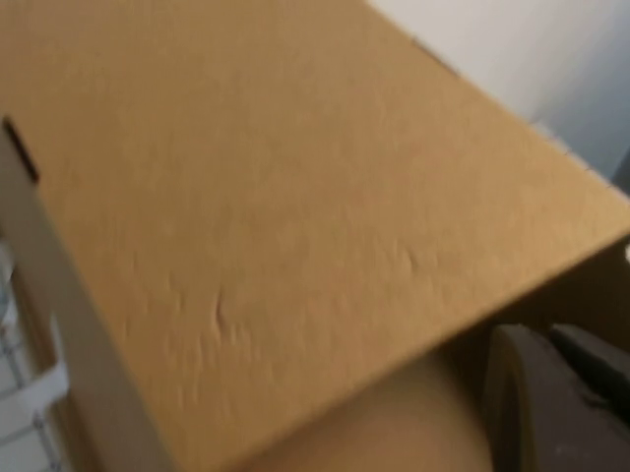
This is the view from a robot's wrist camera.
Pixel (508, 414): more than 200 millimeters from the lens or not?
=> no
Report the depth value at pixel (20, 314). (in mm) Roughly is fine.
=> Depth: 442 millimeters.
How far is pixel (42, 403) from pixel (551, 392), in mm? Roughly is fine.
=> 378 millimeters or so.
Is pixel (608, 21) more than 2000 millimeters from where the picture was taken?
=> no
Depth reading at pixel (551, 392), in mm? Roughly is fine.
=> Maybe 90 millimeters.
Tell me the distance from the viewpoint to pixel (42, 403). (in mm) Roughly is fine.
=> I'd say 391 millimeters.
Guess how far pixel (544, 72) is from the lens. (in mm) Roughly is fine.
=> Pixel (544, 72) sits about 809 millimeters away.
